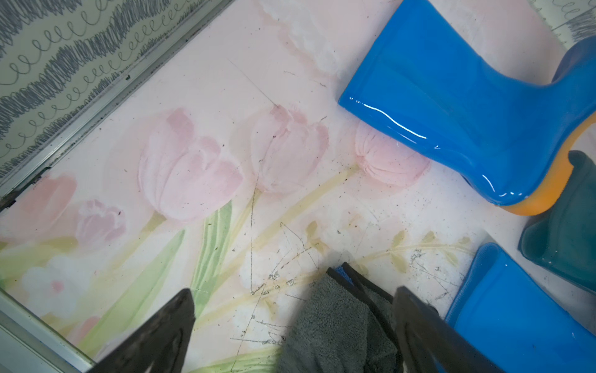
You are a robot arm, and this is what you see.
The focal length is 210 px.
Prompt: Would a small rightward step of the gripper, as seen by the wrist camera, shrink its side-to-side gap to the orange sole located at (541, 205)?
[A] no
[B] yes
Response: B

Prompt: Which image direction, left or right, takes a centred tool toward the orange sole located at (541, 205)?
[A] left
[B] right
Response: B

